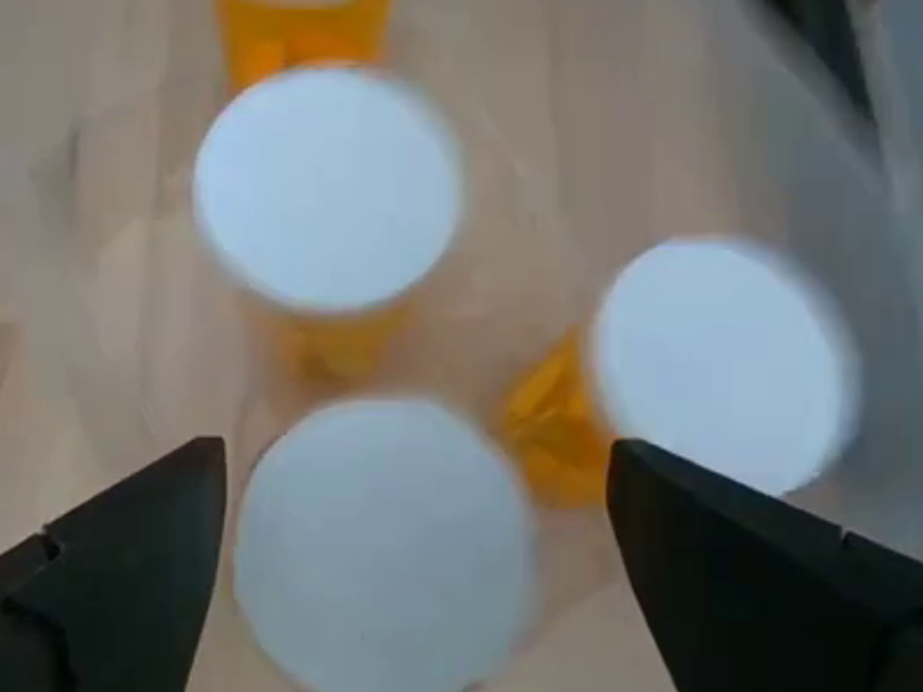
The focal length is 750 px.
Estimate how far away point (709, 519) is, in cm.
8.2
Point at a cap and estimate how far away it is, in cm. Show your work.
Pixel: (720, 357)
Edges: (601, 305), (859, 407)
Apparent size = √((859 - 601)² + (407 - 305)²) = 277 px
Actual size ≈ 4.6 cm
Distance = focal length × actual size / apparent size = 750 × 4.6 / 277 = 12.5 cm
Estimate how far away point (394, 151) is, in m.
0.128
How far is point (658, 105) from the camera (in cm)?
22.2
